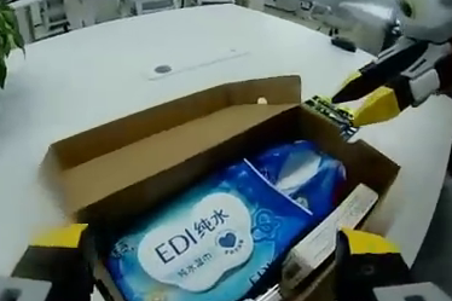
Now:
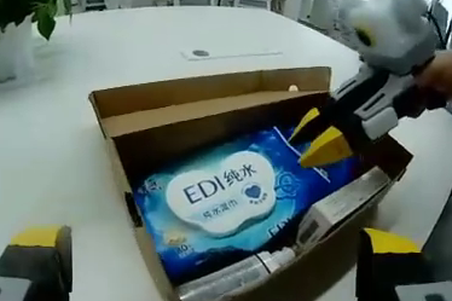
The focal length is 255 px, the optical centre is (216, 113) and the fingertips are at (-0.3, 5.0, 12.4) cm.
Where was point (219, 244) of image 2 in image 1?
out of view
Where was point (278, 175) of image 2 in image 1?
[254, 213]
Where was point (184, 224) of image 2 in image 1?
[162, 284]
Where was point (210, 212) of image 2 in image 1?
[185, 269]
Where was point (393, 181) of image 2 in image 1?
[380, 199]
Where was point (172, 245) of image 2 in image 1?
out of view
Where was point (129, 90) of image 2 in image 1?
[89, 134]
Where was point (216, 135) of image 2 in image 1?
[182, 180]
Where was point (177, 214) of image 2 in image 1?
[152, 276]
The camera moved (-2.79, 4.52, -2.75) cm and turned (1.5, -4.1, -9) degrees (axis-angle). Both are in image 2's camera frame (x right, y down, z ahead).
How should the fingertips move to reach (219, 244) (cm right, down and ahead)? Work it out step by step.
Same point in image 1: out of view, so can't triangulate
Depth: about 19.0 cm
Right of the camera: about 0.3 cm
Down from the camera: about 10.7 cm
From the fingertips = (right, down, depth) - fingertips = (0.3, 10.7, 19.0) - (-0.3, 5.0, 12.4) = (0.6, 5.7, 6.6) cm
Would closing now pinch that exact spot? no
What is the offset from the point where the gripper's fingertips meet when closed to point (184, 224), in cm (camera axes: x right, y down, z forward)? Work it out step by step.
Same point in image 1: (162, 284)
Lens distortion: too large to triangulate
Depth: about 20.1 cm
Right of the camera: about -2.7 cm
Down from the camera: about 9.4 cm
From the fingertips = (right, down, depth) - fingertips = (-2.7, 9.4, 20.1) - (-0.3, 5.0, 12.4) = (-2.4, 4.4, 7.7) cm
Would closing now pinch that exact spot? no
